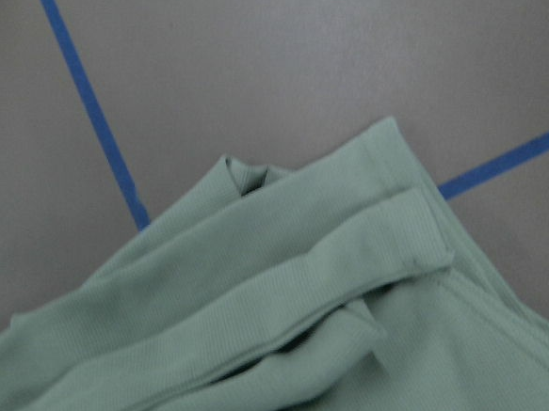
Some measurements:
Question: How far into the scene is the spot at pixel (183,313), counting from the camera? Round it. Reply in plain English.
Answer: The distance between the camera and the spot at pixel (183,313) comes out to 10 in.

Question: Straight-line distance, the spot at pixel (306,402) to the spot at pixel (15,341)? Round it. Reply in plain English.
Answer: As the crow flies, the spot at pixel (306,402) to the spot at pixel (15,341) is 7 in.

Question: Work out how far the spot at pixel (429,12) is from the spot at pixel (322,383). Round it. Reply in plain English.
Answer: A straight line from the spot at pixel (429,12) to the spot at pixel (322,383) would be 9 in long.

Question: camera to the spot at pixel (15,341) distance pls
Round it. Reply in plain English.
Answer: The photo places the spot at pixel (15,341) at a depth of 10 in.

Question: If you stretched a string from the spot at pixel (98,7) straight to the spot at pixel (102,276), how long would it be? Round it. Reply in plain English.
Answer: The spot at pixel (98,7) and the spot at pixel (102,276) are 7 in apart.

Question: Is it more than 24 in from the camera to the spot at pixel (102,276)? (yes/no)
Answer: no

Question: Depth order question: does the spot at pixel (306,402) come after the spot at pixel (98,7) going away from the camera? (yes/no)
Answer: no

